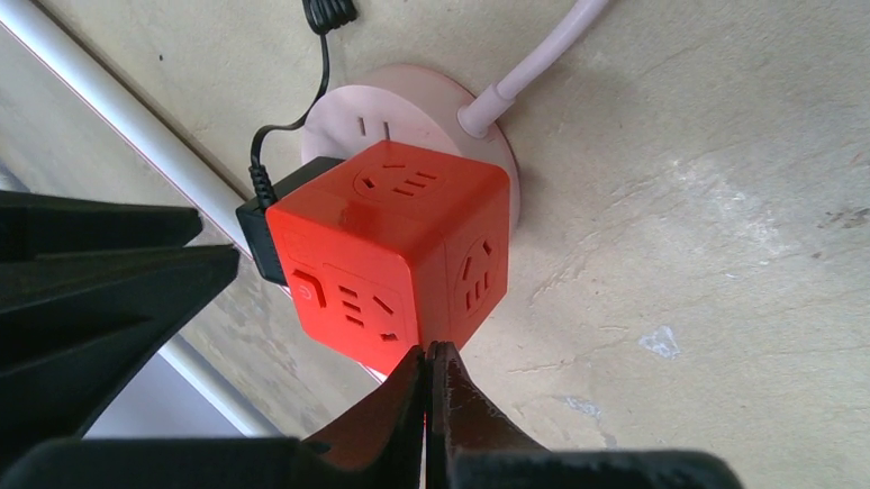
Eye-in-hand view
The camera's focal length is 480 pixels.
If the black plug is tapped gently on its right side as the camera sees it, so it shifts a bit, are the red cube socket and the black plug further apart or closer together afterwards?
further apart
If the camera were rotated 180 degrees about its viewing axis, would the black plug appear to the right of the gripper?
yes
